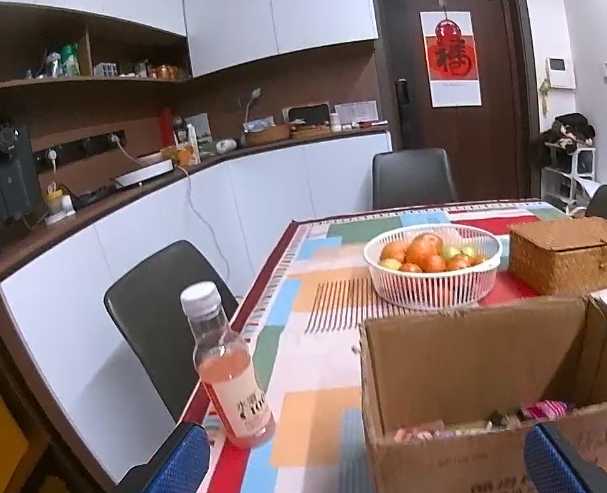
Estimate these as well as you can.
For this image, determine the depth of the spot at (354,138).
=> 197.9 centimeters
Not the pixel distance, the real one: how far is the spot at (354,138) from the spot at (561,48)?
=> 151.9 centimeters
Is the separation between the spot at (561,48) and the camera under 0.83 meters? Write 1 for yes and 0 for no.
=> 0
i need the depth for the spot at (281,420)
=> 43.9 centimeters
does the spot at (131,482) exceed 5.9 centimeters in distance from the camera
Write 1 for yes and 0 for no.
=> 1
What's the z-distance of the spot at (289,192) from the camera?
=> 212.8 centimeters
